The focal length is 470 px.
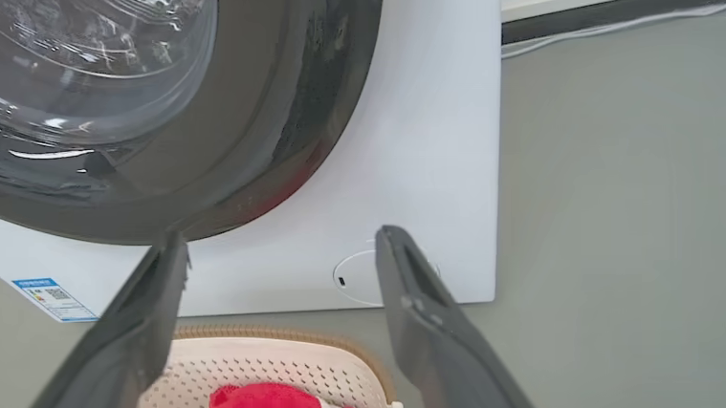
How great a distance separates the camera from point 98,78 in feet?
1.099

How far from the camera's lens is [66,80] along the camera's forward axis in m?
0.336

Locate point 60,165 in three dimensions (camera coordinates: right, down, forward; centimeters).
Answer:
(-25.3, -3.0, 35.5)

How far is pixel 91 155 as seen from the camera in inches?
13.82

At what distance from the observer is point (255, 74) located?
27.7cm

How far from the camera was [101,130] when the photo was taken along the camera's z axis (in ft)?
1.138

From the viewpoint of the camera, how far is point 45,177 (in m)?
0.358

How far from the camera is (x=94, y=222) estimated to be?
1.237 feet

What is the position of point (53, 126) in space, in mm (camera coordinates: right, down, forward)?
(-258, -63, 349)

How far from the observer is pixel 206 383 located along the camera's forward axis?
1.376ft

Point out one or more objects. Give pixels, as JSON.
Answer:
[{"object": "basket", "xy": [255, 368]}]
